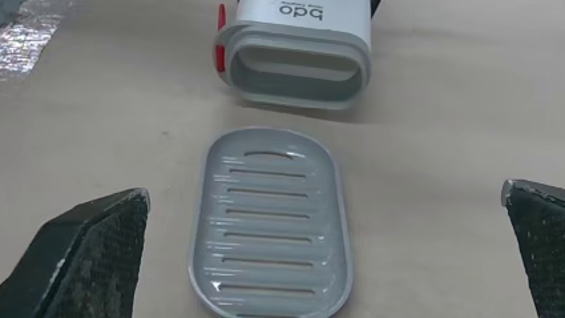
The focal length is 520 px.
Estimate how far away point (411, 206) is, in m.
0.214
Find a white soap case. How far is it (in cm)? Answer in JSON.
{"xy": [301, 43], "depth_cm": 22.6}
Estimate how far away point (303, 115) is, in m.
0.252
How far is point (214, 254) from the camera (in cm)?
17.9
